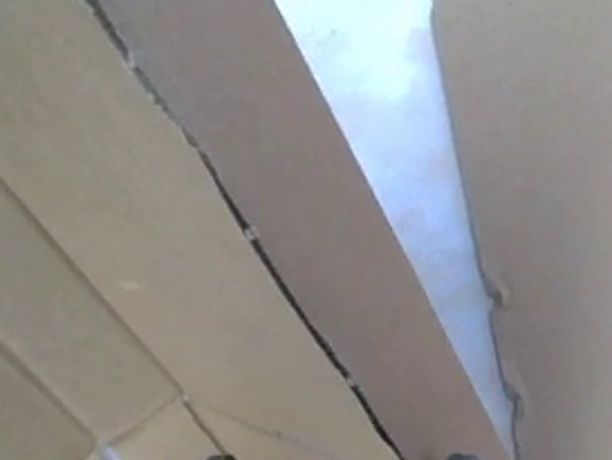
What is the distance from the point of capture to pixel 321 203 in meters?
0.127

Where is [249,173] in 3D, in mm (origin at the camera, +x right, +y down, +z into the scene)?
(-7, -7, 120)

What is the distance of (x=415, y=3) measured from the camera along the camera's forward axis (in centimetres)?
33.9

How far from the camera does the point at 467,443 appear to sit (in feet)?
0.486

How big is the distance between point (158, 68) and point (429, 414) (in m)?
0.064

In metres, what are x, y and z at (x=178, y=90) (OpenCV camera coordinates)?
(-0.015, -0.016, 0.115)

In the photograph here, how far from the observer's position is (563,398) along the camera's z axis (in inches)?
10.44

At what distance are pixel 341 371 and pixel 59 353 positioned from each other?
0.124 meters

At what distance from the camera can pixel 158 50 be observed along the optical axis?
114mm

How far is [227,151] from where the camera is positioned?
0.119 meters

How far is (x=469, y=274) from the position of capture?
291 mm

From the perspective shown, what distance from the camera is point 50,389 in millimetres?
243

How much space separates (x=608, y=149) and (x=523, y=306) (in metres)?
0.056

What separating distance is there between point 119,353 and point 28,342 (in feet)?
0.072

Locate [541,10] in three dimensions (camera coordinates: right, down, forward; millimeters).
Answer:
(77, -71, 321)

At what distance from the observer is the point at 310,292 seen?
127 mm
